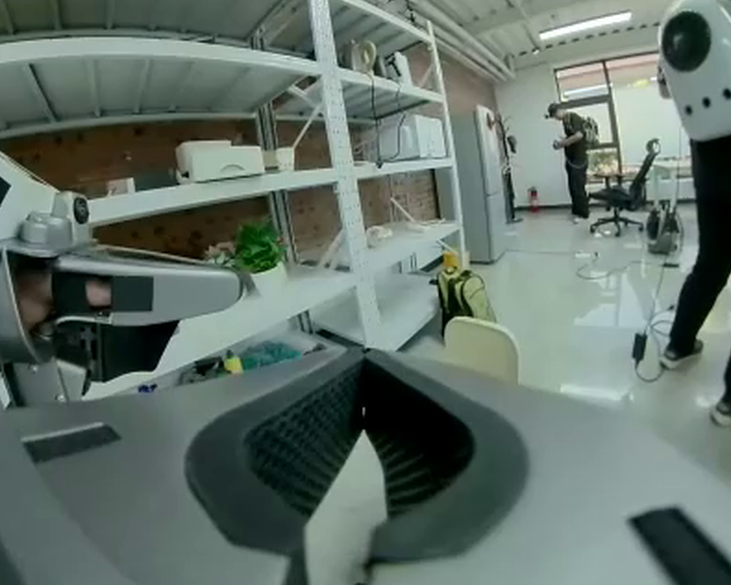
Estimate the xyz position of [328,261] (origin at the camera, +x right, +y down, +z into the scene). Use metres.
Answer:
(-0.170, -0.136, 1.278)

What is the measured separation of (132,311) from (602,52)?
223.93 inches

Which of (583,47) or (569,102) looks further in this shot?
(569,102)

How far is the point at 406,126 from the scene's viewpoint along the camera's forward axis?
134.2 centimetres

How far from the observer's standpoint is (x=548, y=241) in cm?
281.2

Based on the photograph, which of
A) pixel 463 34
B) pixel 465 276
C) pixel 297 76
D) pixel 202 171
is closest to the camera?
pixel 202 171

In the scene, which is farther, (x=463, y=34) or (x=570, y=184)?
(x=570, y=184)

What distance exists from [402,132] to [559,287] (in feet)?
5.24

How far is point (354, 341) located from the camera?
1.52 metres

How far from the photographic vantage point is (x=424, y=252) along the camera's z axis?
2.55 m

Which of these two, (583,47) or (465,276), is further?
(583,47)

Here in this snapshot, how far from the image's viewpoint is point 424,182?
255.4cm

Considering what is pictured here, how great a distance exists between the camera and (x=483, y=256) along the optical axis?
2579 millimetres

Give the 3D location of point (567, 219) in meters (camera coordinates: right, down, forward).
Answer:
(2.953, -0.914, 3.482)

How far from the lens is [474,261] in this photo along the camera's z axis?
2.66 m

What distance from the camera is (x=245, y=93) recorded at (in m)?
0.93

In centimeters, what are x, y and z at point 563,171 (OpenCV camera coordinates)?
(334.3, -183.5, 379.0)

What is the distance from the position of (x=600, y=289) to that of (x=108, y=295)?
2.38 meters

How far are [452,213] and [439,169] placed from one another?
0.46 metres

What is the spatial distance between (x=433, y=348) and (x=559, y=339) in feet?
2.27

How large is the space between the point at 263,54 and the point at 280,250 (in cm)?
67.7

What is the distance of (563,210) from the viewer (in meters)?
4.04

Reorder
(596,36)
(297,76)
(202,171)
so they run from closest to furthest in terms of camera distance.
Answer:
(202,171) < (297,76) < (596,36)
